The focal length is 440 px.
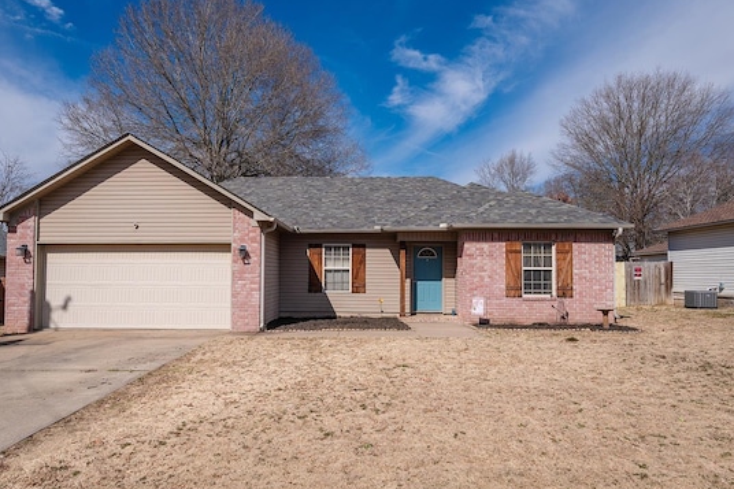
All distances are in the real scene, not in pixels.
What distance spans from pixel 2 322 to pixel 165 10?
18.0 metres

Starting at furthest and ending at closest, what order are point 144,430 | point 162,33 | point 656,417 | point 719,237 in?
point 162,33 → point 719,237 → point 656,417 → point 144,430

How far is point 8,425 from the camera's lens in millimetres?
4364

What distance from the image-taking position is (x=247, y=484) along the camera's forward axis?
3304 millimetres

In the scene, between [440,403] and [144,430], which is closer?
[144,430]

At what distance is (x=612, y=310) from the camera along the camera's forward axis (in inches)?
477

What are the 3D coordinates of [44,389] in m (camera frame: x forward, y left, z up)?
(5.70, 4.36, -1.96)

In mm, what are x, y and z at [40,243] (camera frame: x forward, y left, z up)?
(10773, 8290, 34)

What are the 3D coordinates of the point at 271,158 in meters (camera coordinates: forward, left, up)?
(25.20, 5.48, 4.92)

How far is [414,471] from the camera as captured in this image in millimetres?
3588

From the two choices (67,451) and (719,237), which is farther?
(719,237)

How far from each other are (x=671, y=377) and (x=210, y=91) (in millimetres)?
24006

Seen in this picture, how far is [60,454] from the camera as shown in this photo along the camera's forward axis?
12.2ft

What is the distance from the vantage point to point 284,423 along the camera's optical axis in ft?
15.1

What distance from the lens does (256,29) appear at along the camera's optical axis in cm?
2464

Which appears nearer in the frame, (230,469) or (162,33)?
(230,469)

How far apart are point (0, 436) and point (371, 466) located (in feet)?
11.9

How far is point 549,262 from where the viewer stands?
12729 mm

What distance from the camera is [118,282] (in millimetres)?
11051

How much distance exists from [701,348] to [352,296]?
8474 mm

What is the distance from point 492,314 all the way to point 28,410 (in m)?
10.6

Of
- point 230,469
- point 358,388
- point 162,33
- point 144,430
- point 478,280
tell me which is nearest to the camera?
point 230,469

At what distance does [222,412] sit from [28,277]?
906 cm
